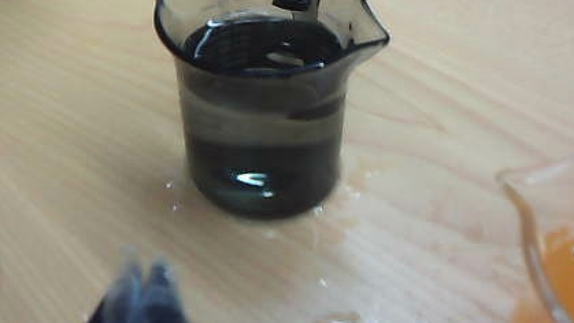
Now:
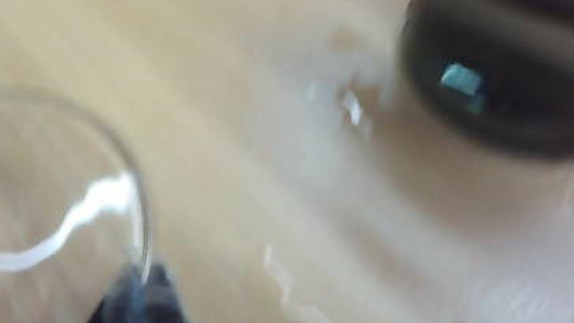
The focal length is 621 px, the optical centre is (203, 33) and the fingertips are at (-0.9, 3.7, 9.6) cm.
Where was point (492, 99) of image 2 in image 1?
[244, 188]
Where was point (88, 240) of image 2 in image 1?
out of view
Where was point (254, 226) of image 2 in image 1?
[84, 296]
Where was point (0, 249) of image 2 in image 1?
out of view
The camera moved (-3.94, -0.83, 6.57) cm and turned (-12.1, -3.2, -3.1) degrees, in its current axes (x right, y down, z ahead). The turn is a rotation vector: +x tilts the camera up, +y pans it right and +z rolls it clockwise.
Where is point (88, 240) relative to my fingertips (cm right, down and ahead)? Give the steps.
In image 1: out of view, so can't triangulate
Depth ≈ 11.9 cm
Right of the camera = (x - centre x) * depth / focal length = (88 - 203) * 11.9 / 621 = -2.2 cm
Down from the camera = (y - centre y) * depth / focal length = (240 - 33) * 11.9 / 621 = 4.0 cm
Offset = (right, down, depth) - fingertips = (-2.2, 4.0, 11.9) - (-0.9, 3.7, 9.6) = (-1.3, 0.3, 2.3) cm
Between the fingers? no
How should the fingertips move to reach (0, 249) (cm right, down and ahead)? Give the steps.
In image 1: out of view, so can't triangulate
Depth ≈ 11.8 cm
Right of the camera = (x - centre x) * depth / focal length = (0 - 203) * 11.8 / 621 = -3.9 cm
Down from the camera = (y - centre y) * depth / focal length = (249 - 33) * 11.8 / 621 = 4.1 cm
Offset = (right, down, depth) - fingertips = (-3.9, 4.1, 11.8) - (-0.9, 3.7, 9.6) = (-3.0, 0.4, 2.2) cm
Between the fingers? no
